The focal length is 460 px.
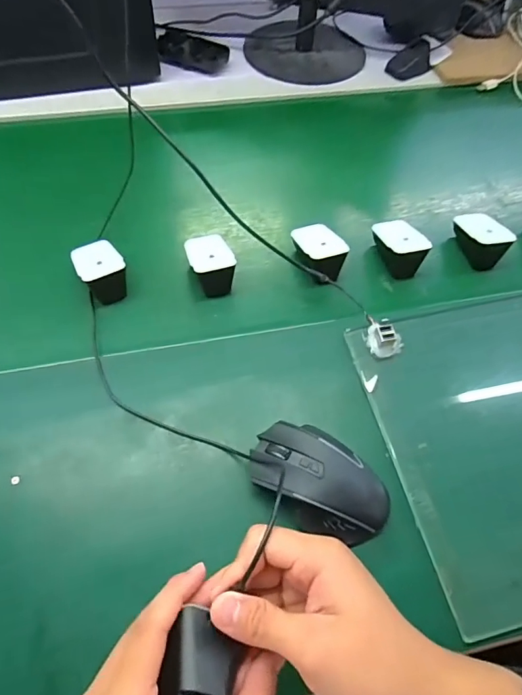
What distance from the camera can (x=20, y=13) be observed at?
558 millimetres

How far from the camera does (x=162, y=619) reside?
0.254 m

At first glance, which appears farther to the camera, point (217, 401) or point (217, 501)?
point (217, 401)

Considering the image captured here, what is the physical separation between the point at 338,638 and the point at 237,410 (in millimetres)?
222

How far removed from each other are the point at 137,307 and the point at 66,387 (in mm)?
113

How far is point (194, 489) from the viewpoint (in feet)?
1.292

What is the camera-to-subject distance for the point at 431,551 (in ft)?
1.212

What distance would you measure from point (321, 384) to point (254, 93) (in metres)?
0.471

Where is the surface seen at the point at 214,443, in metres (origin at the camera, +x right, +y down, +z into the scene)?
(-0.041, 0.084, 0.406)

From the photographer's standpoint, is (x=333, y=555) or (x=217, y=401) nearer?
(x=333, y=555)

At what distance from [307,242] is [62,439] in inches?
12.28

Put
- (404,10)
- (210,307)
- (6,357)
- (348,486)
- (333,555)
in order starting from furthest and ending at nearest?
(404,10), (6,357), (210,307), (348,486), (333,555)

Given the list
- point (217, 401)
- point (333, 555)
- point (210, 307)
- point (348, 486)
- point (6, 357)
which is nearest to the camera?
point (333, 555)

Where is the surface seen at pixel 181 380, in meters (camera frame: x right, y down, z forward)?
(-0.075, 0.031, 0.439)

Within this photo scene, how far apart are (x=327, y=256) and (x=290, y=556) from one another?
310mm

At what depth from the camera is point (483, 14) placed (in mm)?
755

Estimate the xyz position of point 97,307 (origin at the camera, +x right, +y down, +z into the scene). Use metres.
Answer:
(-0.168, -0.041, 0.477)

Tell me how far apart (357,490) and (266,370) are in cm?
14.3

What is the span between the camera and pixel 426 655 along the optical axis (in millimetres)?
258

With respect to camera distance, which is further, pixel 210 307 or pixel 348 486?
pixel 210 307

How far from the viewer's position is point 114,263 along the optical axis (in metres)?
0.464

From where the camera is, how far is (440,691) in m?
0.244

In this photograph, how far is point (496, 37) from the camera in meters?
0.783
